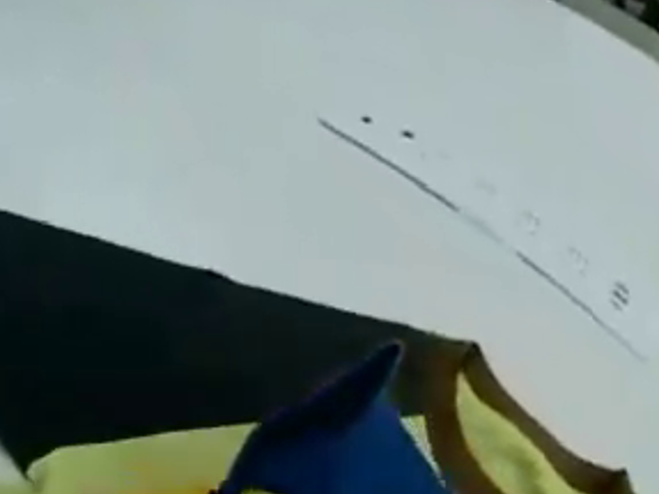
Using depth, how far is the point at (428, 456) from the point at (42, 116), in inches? 14.8 inches
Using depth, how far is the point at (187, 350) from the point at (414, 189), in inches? 7.5 inches
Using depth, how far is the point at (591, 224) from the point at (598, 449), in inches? 7.0 inches
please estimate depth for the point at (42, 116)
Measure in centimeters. 34.3 centimeters
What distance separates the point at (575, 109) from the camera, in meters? 0.457 meters
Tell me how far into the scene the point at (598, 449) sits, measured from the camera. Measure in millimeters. 231 millimeters
